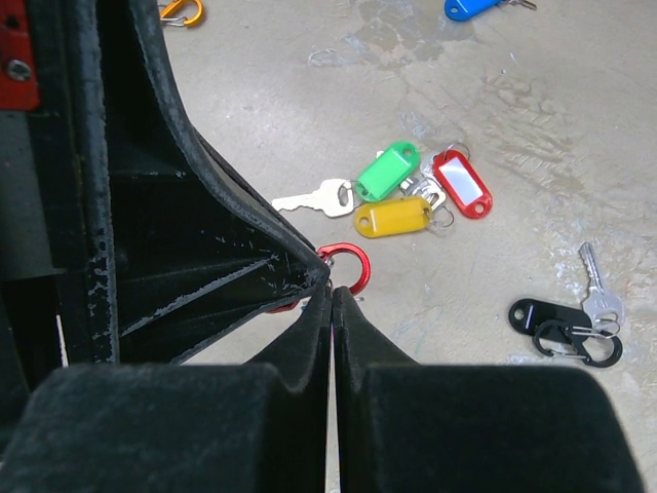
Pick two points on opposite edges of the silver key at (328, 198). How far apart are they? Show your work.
True size ≈ 4.5 cm
Edge pixels: (284, 198), (353, 198)
Size in pixels = 353 - 284 = 69 px
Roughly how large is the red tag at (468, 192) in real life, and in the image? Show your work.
True size ≈ 4.9 cm
Edge pixels: (440, 153), (485, 215)
Size in pixels = √((485 - 440)² + (215 - 153)²) = 77 px
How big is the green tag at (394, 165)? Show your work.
True size ≈ 4.9 cm
Edge pixels: (360, 196), (414, 147)
Size in pixels = √((414 - 360)² + (196 - 147)²) = 73 px
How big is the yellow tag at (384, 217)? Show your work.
True size ≈ 5.0 cm
Edge pixels: (354, 223), (432, 210)
Size in pixels = √((432 - 354)² + (223 - 210)²) = 79 px
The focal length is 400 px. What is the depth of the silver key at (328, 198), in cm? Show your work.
Depth = focal length · true size / size in pixels = 400 · 4.5 / 69 = 26.1 cm
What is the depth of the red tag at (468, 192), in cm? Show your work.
Depth = focal length · true size / size in pixels = 400 · 4.9 / 77 = 25.5 cm
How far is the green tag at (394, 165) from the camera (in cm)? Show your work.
Depth = focal length · true size / size in pixels = 400 · 4.9 / 73 = 26.8 cm
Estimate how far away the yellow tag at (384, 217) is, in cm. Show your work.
Depth = focal length · true size / size in pixels = 400 · 5.0 / 79 = 25.3 cm
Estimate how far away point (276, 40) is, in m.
0.283
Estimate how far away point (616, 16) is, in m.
0.272
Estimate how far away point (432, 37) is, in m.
0.277
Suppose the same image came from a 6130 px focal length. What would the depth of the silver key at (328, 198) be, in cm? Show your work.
Depth = focal length · true size / size in pixels = 6130 · 4.5 / 69 = 399.8 cm
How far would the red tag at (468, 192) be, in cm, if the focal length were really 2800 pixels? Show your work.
Depth = focal length · true size / size in pixels = 2800 · 4.9 / 77 = 178.2 cm
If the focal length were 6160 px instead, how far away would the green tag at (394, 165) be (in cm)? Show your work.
Depth = focal length · true size / size in pixels = 6160 · 4.9 / 73 = 413.5 cm
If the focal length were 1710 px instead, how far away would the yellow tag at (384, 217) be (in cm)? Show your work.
Depth = focal length · true size / size in pixels = 1710 · 5.0 / 79 = 108.2 cm
